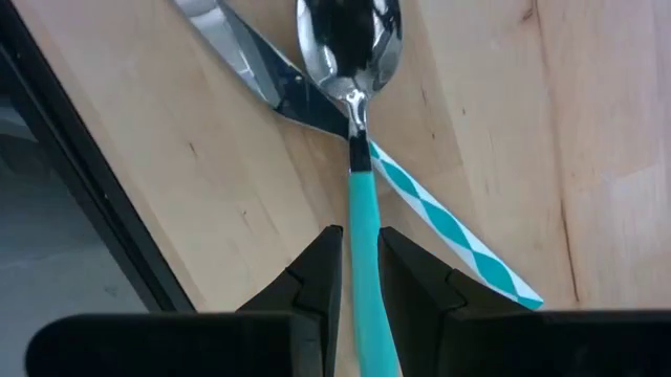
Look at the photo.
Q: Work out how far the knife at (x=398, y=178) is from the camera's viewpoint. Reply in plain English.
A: The camera is 14.2 centimetres from the knife at (x=398, y=178).
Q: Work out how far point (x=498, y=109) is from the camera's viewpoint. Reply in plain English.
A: The camera is 14.3 centimetres from point (x=498, y=109).
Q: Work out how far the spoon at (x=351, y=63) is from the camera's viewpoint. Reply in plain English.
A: The camera is 11.9 centimetres from the spoon at (x=351, y=63).
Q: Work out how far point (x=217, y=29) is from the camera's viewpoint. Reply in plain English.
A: The camera is 12.7 centimetres from point (x=217, y=29).
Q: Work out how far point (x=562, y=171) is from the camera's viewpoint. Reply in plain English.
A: The camera is 15.2 centimetres from point (x=562, y=171).
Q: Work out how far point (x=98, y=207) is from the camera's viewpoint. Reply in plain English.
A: The camera is 14.5 centimetres from point (x=98, y=207).
